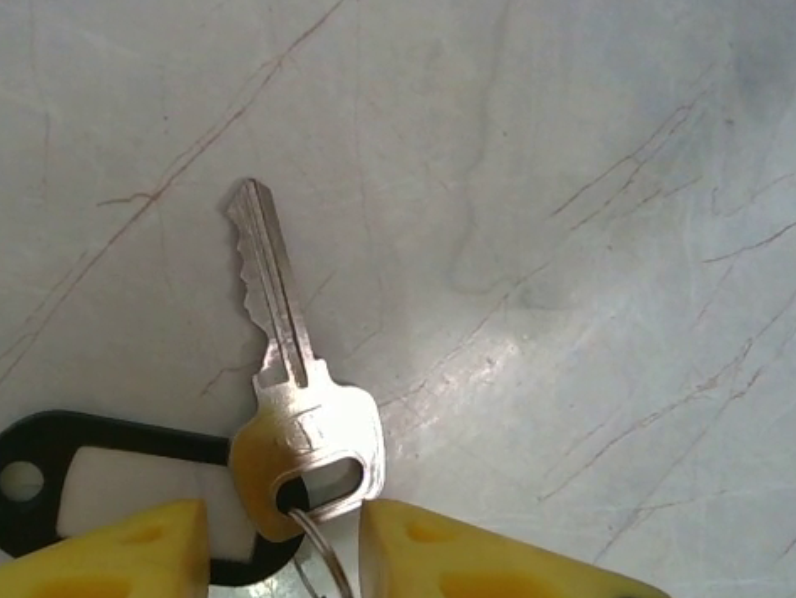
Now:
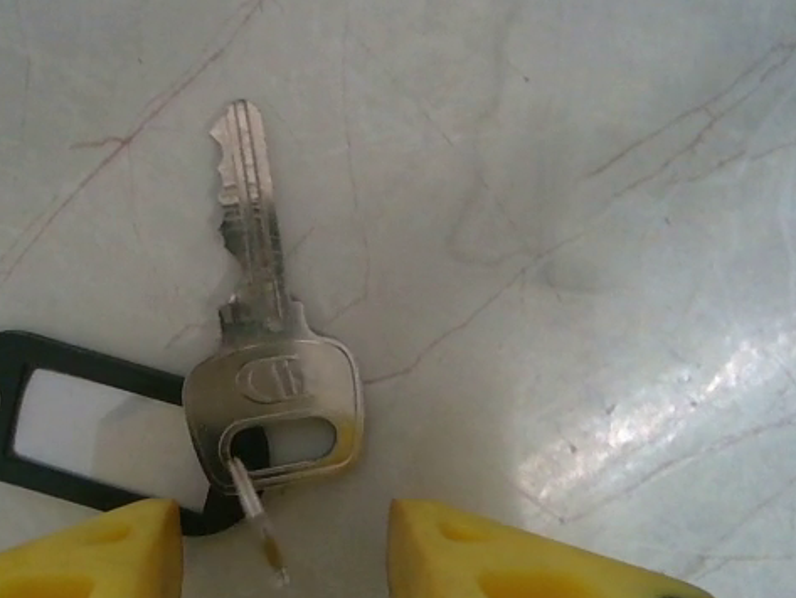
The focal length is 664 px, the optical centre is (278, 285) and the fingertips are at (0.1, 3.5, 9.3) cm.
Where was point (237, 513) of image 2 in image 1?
[281, 559]
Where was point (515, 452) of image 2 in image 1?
[503, 450]
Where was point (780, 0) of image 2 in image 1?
[681, 72]
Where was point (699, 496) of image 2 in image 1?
[634, 463]
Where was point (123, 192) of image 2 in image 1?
[154, 246]
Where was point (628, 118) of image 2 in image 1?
[580, 165]
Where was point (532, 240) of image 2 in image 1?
[512, 269]
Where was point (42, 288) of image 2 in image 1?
[74, 347]
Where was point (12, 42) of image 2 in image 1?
[29, 98]
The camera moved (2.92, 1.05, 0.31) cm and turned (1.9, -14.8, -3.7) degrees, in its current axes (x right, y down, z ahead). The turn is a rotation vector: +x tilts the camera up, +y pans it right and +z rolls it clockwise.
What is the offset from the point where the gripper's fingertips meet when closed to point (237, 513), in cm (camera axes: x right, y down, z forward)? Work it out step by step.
In image 1: (281, 559)
Lens distortion: small
Without the rotation = (281, 559) rotated by (-1.9, 14.8, 3.7) degrees = (438, 600)
Shift in x = 438 − 237 = 201 px
Pixels from centre = 438 − 278 = 160 px
Depth = (focal length × move right − pixels from centre × move ahead) / shift = (664 × 2.92 − 160 × 0.31) / 201 = (1938.88 − 49.6) / 201 = 1889.28 / 201 = 9.4 cm
Right of the camera = (x − centre x) × depth / focal length = (237 − 278) × 9.4 / 664 = -0.6 cm
Down from the camera = (y − centre y) × depth / focal length = (513 − 285) × 9.4 / 664 = 3.2 cm
From the fingertips = (right, down, depth) − fingertips = (-0.6, 3.2, 9.4) − (0.1, 3.5, 9.3) = (-0.7, -0.3, 0.1) cm
Between the fingers? yes
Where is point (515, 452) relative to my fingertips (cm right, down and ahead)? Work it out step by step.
In image 1: (503, 450)
Lens distortion: small
Without the rotation = (503, 450) rotated by (-1.9, 14.8, 3.7) degrees = (707, 520)
Shift in x = 707 − 515 = 192 px
Pixels from centre = 707 − 278 = 429 px
Depth = (focal length × move right − pixels from centre × move ahead) / shift = (664 × 2.92 − 429 × 0.31) / 192 = (1938.88 − 132.99) / 192 = 1805.89 / 192 = 9.4 cm
Right of the camera = (x − centre x) × depth / focal length = (515 − 278) × 9.4 / 664 = 3.4 cm
Down from the camera = (y − centre y) × depth / focal length = (452 − 285) × 9.4 / 664 = 2.4 cm
From the fingertips = (right, down, depth) − fingertips = (3.4, 2.4, 9.4) − (0.1, 3.5, 9.3) = (3.3, -1.1, 0.1) cm
Between the fingers? maybe
